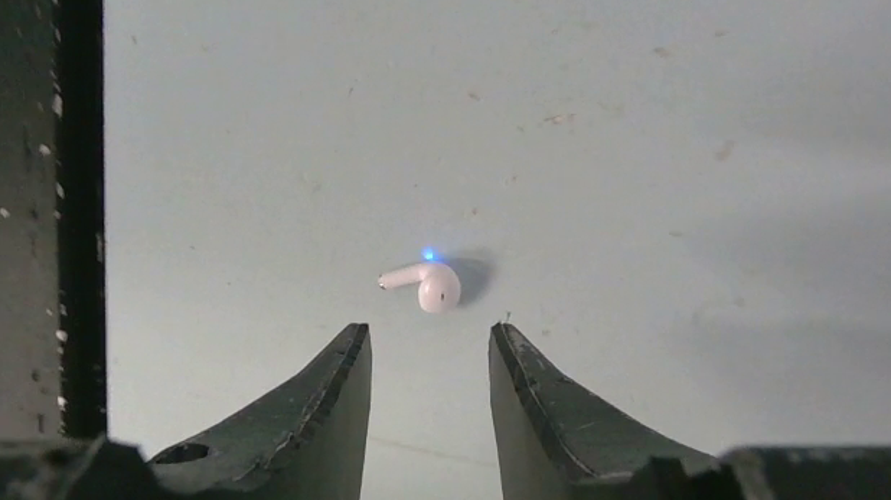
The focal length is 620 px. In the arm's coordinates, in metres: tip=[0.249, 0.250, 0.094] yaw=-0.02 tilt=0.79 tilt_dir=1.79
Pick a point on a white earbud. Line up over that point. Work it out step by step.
White earbud: at (433, 274)
Going straight down, the gripper lands at: (483, 286)
Offset right in the image ~ -0.018 m
Offset up in the image ~ 0.004 m
Image right, in the arm's axes = (cos(yaw), sin(yaw)) = (cos(-0.02), sin(-0.02)) = (1.000, -0.020)
Image up, in the arm's axes = (-sin(yaw), cos(yaw)) = (0.020, 1.000)
Move = offset right * image right + offset up * image up = -0.018 * (1.000, -0.020) + 0.004 * (0.020, 1.000) = (-0.018, 0.004) m
Goal = tip + move = (0.249, 0.250) + (-0.018, 0.004) = (0.231, 0.254) m
Length of the move = sqrt((-0.018)**2 + 0.004**2) = 0.018 m
Lined up already (within 0.02 m)? 0.018 < 0.02, so yes
